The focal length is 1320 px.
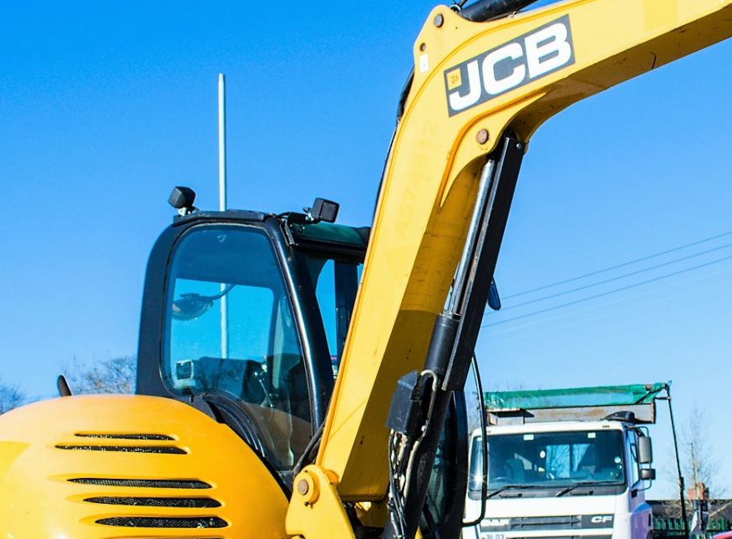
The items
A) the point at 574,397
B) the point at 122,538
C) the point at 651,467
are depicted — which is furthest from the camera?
the point at 574,397

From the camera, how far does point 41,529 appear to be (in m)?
6.11

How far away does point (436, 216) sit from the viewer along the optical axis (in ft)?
20.9

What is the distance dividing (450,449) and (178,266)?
174cm

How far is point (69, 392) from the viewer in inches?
297

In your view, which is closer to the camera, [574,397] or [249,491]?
[249,491]

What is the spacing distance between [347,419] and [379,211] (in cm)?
104

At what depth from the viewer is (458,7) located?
657 cm

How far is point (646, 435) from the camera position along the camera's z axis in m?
16.8

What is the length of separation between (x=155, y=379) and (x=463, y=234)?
6.02ft

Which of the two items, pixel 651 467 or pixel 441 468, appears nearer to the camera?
pixel 441 468

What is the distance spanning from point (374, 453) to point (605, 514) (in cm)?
1047

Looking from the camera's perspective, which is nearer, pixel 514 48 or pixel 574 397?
pixel 514 48

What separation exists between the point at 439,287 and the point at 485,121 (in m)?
0.83

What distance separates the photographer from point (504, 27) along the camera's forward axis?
6229mm

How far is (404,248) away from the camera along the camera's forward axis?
21.0 feet

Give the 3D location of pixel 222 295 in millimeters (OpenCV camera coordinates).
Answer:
(-734, 138, 6967)

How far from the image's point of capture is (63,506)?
6.06 meters

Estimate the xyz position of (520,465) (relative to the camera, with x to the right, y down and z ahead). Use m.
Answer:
(2.01, 2.57, 17.04)

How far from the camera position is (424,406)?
20.3 feet

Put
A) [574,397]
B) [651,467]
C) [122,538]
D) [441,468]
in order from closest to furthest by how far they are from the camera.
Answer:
[122,538]
[441,468]
[651,467]
[574,397]

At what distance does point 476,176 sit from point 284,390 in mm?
1467

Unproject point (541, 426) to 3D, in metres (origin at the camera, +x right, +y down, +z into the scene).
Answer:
(2.28, 2.04, 16.97)
